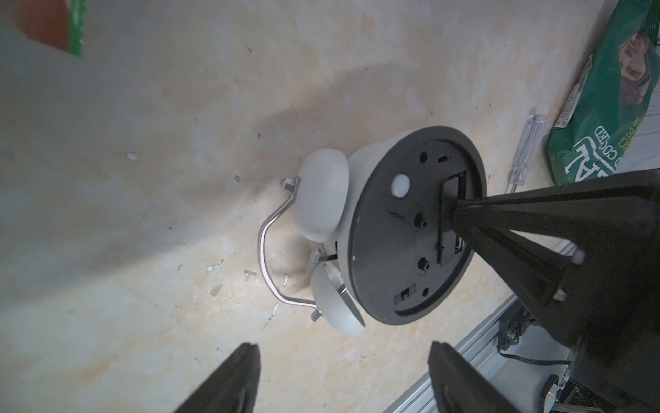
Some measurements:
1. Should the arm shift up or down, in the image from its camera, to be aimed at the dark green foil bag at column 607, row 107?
up
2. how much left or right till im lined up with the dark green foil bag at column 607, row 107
right by 320 millimeters
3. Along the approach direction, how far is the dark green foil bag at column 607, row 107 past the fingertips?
approximately 237 millimeters
